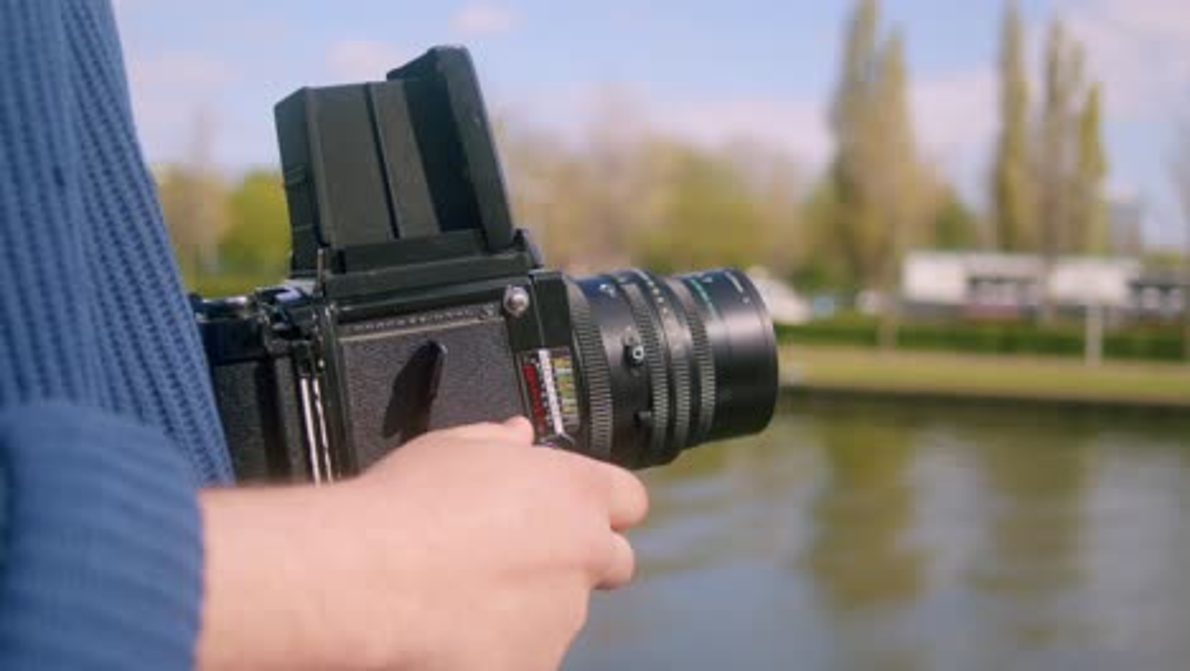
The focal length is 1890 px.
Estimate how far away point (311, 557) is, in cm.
55.1
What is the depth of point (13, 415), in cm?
53.2
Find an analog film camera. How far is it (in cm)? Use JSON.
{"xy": [461, 303], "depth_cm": 73.2}
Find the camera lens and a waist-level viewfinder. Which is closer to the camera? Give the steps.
Camera lens: at (672, 362), depth ≈ 85.6 cm
Waist-level viewfinder: at (395, 176), depth ≈ 73.9 cm
Comparison: 73.9 < 85.6
Closer: waist-level viewfinder
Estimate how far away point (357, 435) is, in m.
0.703
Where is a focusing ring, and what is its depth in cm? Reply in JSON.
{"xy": [652, 369], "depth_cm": 83.8}
